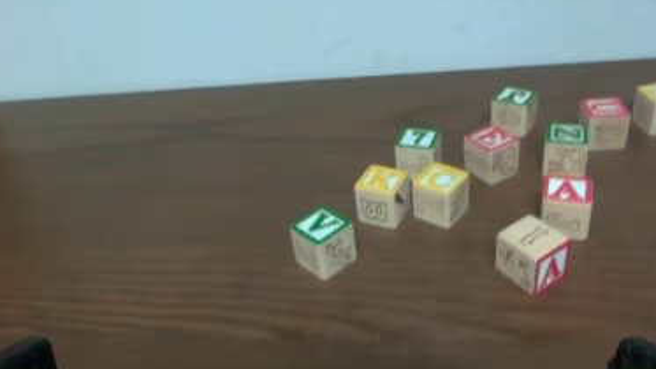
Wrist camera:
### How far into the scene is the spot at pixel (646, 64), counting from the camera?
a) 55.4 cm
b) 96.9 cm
a) 55.4 cm

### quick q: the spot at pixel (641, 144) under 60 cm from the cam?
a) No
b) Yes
b) Yes

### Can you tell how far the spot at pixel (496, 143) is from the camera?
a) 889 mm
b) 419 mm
b) 419 mm

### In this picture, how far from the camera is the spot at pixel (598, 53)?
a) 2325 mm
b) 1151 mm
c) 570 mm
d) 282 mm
c) 570 mm

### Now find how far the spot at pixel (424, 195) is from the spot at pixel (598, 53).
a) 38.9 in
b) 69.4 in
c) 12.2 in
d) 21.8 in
c) 12.2 in

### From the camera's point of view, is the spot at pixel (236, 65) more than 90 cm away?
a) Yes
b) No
b) No

